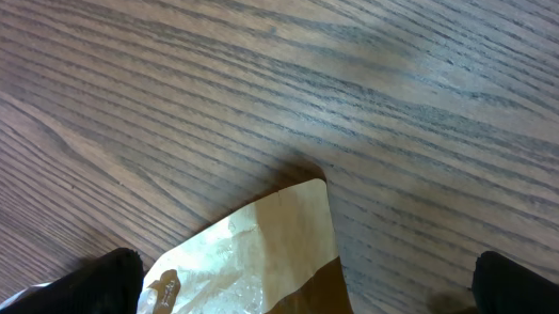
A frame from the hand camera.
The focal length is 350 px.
The side-to-side move that centers the gripper on the brown printed label at (314,312) is 0.2 centimetres to the right.
The lateral offset of the packet at (250,280) from the gripper fingertips is 2.5 centimetres to the left.
The depth of the brown printed label at (314,312) is 15.7 centimetres.
Viewed through the wrist-mounted camera, the packet at (250,280) is displaced vertically from the gripper's boresight by 4.1 centimetres down.
Measured along the approach axis, the fingertips are short of the packet at (250,280) by 3.4 centimetres.
